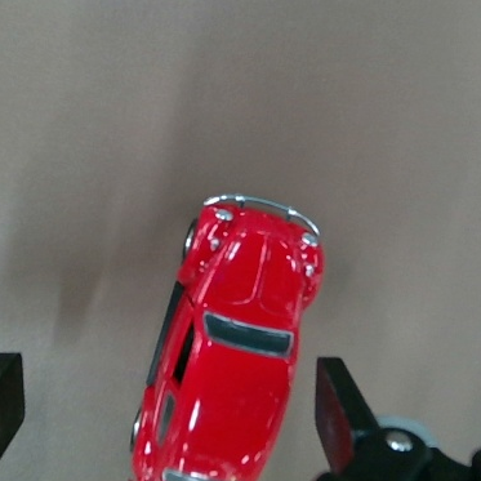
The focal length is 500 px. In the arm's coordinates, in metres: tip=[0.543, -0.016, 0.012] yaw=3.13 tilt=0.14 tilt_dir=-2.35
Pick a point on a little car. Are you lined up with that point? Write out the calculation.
Little car: at (222, 370)
Where the gripper would land: (174, 366)
Gap right in the image ≈ 0.013 m
Gap up in the image ≈ 0.007 m
Image right, in the arm's axes = (cos(yaw), sin(yaw)) = (cos(3.13), sin(3.13)) = (-1.000, 0.012)
Image up, in the arm's axes = (-sin(yaw), cos(yaw)) = (-0.012, -1.000)
Move = gap right × image right + gap up × image up = 0.013 × (-1.000, 0.012) + 0.007 × (-0.012, -1.000) = (-0.013, -0.007) m
Target = tip + move = (0.543, -0.016) + (-0.013, -0.007) = (0.530, -0.023) m
Distance to move = √((-0.013)² + (-0.007)²) = 0.015 m
Lined up (within 0.02 m)? 0.015 < 0.02, so yes
